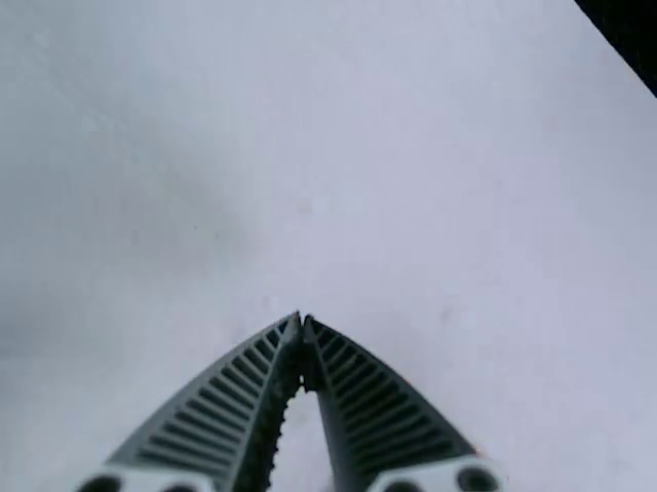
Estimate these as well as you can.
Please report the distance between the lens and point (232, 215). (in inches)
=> Roughly 7.8 inches
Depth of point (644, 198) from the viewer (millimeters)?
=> Roughly 284 millimeters
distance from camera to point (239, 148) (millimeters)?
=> Roughly 207 millimeters
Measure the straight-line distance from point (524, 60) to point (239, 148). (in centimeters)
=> Roughly 18.4 centimeters
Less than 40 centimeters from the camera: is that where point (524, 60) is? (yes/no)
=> Yes
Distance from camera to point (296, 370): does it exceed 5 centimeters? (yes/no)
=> Yes
